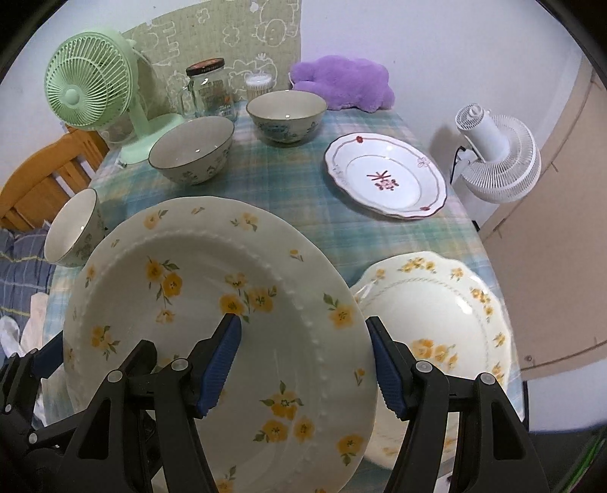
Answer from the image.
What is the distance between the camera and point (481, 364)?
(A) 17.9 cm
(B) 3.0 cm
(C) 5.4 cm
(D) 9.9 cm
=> (A) 17.9 cm
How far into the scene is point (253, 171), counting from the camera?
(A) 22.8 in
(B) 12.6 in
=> (B) 12.6 in
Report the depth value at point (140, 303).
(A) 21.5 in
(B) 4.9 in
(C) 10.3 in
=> (B) 4.9 in
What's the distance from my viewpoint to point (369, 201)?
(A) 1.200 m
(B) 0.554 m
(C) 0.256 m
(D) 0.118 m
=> (C) 0.256 m
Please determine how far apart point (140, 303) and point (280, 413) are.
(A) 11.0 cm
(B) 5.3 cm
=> (A) 11.0 cm
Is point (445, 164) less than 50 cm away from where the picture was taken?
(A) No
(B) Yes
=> (A) No
